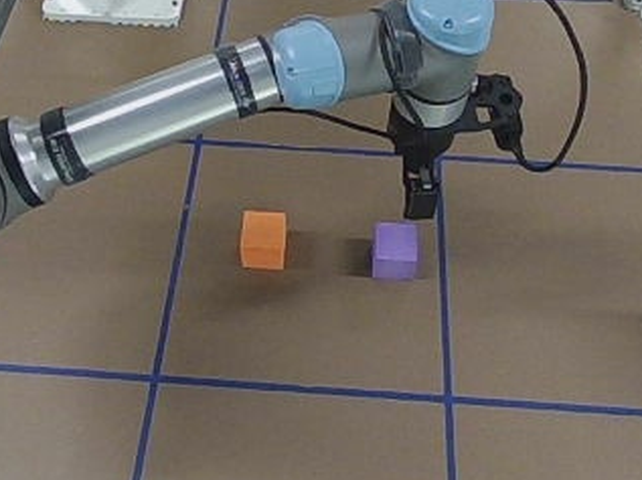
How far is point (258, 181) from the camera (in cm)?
120.7
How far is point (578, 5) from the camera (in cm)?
145.0
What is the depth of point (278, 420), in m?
0.988
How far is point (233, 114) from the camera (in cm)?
77.2
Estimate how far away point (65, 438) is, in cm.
97.7
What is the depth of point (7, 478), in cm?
94.6
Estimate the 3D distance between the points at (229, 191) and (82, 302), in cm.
28.1
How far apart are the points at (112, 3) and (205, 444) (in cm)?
82.9
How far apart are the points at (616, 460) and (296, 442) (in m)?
0.411
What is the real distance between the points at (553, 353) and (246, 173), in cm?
53.7
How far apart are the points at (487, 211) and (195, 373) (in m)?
0.511
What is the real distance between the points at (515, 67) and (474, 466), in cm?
70.9
